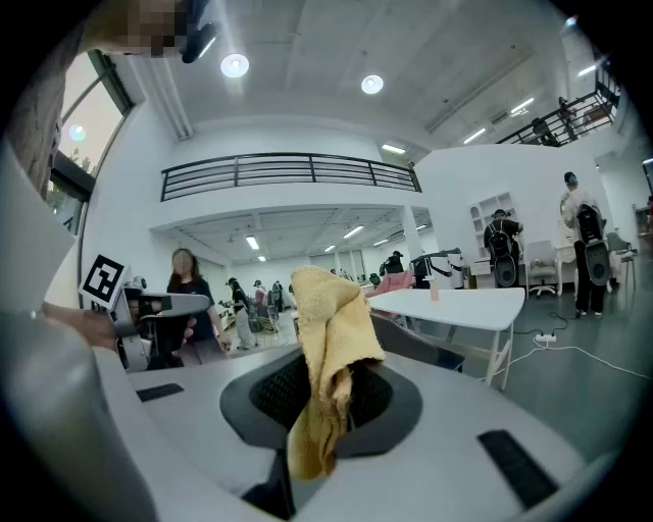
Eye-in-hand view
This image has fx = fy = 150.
Could you work out the distance between the surface at column 406, row 189 and the surface at column 219, row 218?
A. 15.4 ft B. 9.3 ft
A

Camera-to-surface at column 219, row 218 range?
A. 38.8 ft B. 18.8 ft C. 9.1 ft
C

If you measured straight from the surface at column 385, row 347 to the surface at column 433, row 265 with a ruler, what would you get?
A. 8.7 ft B. 17.4 ft
A

From the viewpoint of this shot, is the surface at column 379, row 127 under 30 ft away?
A. No B. Yes
B

